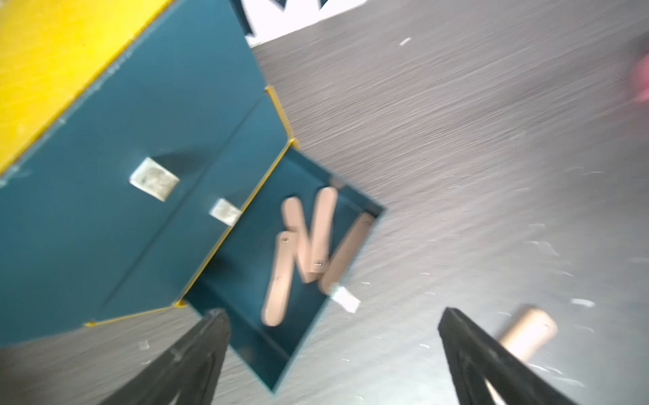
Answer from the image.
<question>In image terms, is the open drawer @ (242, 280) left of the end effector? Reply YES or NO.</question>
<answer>YES.</answer>
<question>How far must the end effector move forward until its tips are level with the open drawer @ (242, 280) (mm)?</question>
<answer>I'd say 142 millimeters.</answer>
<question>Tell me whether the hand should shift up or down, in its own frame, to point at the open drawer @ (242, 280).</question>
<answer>Move the gripper down.</answer>
